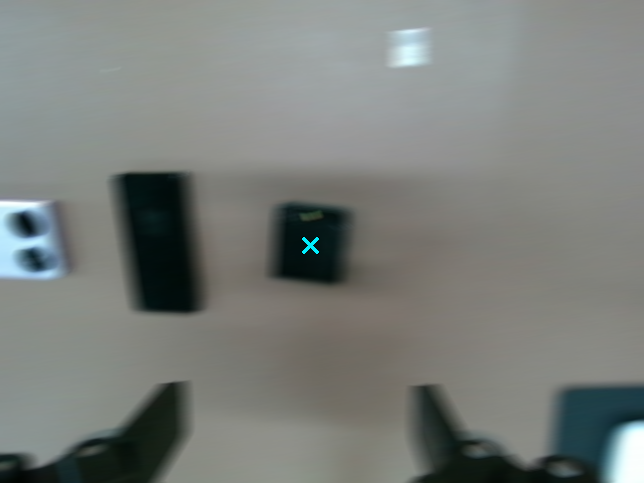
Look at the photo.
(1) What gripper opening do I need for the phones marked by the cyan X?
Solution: roughly 2.7 inches
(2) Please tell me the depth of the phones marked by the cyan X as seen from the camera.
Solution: Close to 15.6 inches.
